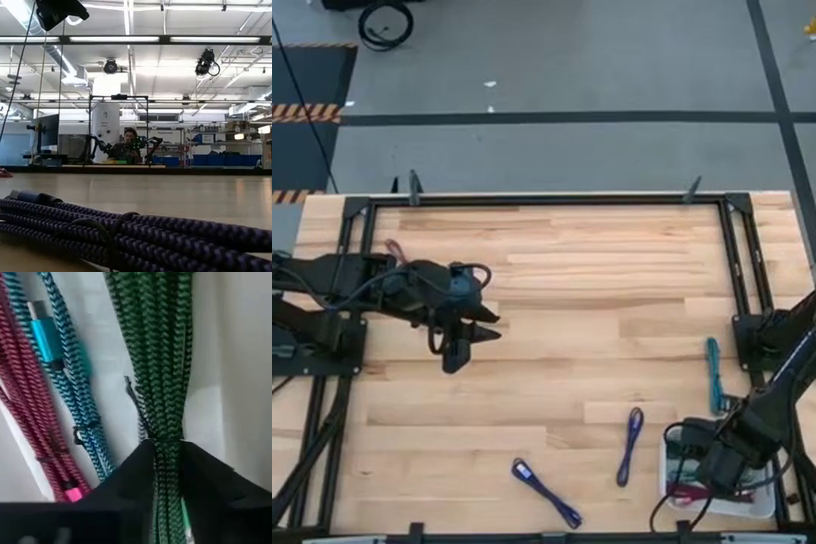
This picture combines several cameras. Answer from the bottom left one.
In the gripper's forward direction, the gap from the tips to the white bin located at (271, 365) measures 1 in.
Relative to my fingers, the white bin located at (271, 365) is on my right.
